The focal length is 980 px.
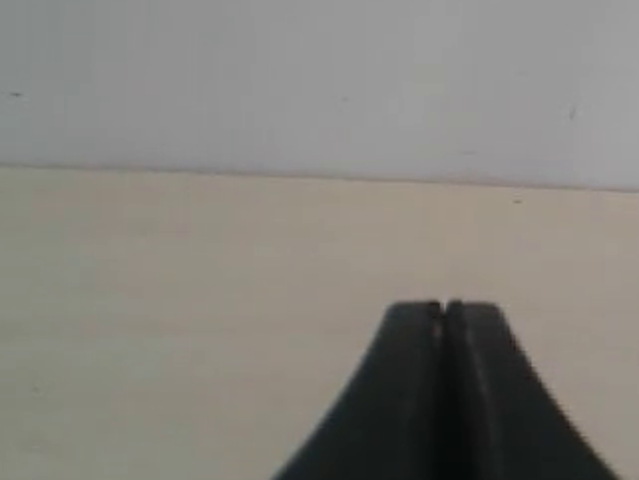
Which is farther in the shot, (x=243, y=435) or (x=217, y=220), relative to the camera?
(x=217, y=220)

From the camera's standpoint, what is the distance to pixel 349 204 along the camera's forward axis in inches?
18.62

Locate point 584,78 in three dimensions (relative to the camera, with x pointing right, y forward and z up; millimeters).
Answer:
(130, 466, 78)

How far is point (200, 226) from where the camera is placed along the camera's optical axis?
1.452 feet

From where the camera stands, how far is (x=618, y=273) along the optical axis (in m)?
0.45

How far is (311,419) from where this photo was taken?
1.176ft

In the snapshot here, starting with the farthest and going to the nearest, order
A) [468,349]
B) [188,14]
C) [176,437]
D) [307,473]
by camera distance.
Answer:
[188,14] > [176,437] > [468,349] > [307,473]

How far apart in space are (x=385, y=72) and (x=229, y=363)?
15.8cm

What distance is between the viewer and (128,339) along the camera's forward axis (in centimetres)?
38.0

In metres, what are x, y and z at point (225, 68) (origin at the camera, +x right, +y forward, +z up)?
(-0.042, 0.444, 0.077)

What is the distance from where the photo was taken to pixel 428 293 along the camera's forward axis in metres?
0.42

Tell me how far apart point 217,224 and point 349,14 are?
0.360ft

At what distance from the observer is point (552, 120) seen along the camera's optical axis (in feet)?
1.58

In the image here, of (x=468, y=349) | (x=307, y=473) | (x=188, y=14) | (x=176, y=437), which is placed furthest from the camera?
(x=188, y=14)

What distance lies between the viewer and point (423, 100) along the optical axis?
0.47 meters

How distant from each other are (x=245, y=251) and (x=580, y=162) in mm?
185

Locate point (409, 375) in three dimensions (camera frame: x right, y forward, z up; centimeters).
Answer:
(0.9, 9.7, -1.3)

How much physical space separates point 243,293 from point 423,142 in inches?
5.04

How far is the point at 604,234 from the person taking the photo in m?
0.48

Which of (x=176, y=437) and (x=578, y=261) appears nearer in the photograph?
(x=176, y=437)

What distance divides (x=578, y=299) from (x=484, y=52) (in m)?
0.12

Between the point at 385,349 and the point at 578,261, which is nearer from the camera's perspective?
the point at 385,349

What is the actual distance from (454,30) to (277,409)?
0.627 ft
